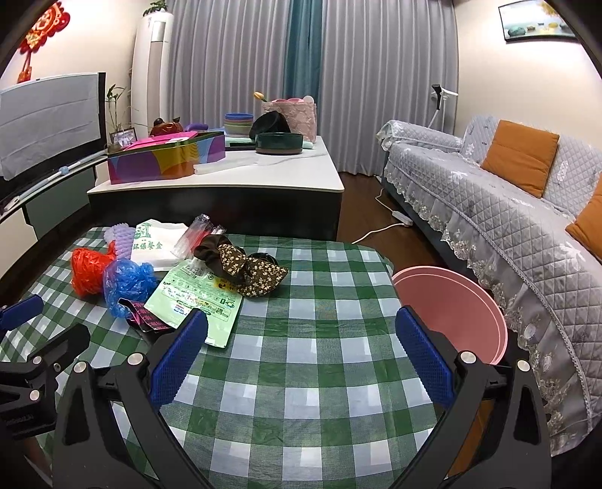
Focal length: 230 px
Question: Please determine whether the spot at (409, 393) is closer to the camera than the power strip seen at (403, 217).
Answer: Yes

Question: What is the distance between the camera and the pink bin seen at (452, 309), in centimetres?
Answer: 40.7 cm

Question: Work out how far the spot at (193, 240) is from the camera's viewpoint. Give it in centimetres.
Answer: 32.8 cm

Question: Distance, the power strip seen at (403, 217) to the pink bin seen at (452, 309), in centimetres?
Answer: 93.7 cm

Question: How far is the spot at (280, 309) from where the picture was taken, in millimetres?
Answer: 274 mm

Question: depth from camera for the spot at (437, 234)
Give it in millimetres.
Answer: 887 mm

